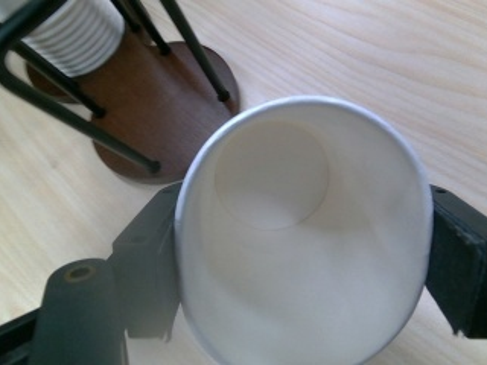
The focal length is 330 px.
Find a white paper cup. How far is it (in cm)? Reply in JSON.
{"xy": [302, 231], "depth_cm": 14.6}
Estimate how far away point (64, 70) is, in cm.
24.0
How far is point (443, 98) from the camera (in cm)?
20.0
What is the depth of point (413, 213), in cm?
8.4
